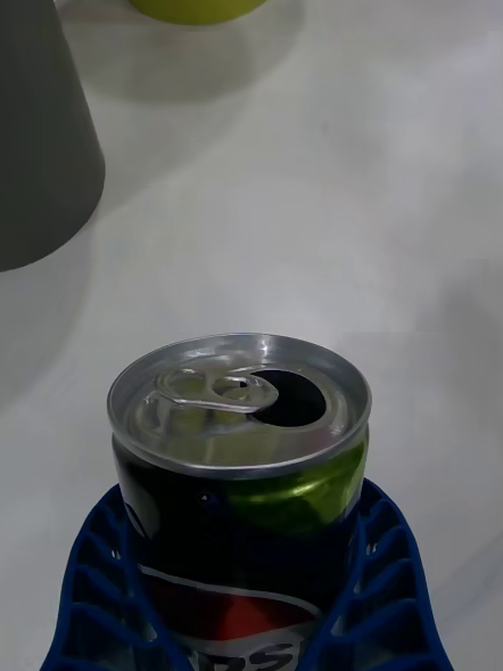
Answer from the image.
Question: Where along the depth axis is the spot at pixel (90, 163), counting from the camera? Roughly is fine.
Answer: 0.31 metres

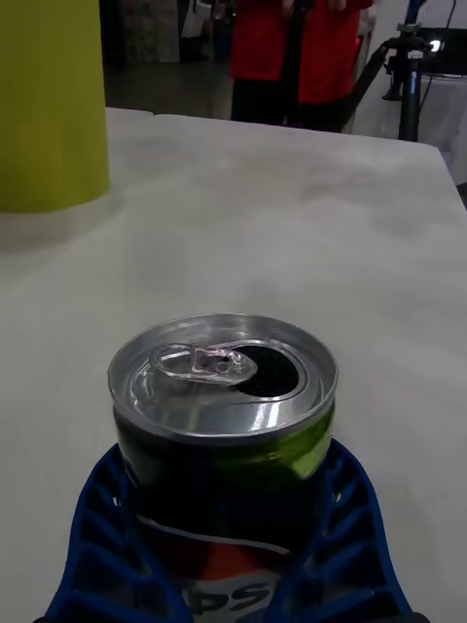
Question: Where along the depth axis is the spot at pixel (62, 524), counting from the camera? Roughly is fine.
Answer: 0.16 metres

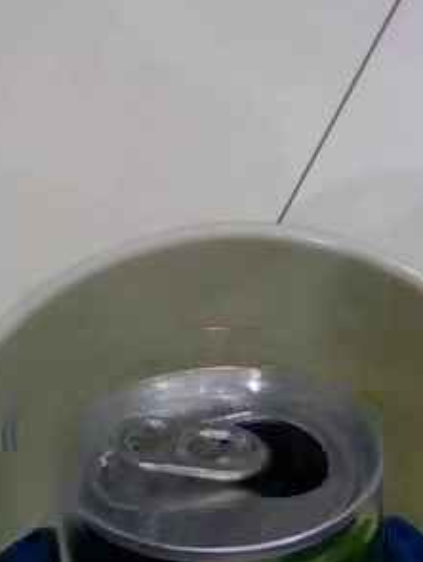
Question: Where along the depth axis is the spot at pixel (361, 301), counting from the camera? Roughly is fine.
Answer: 0.25 metres

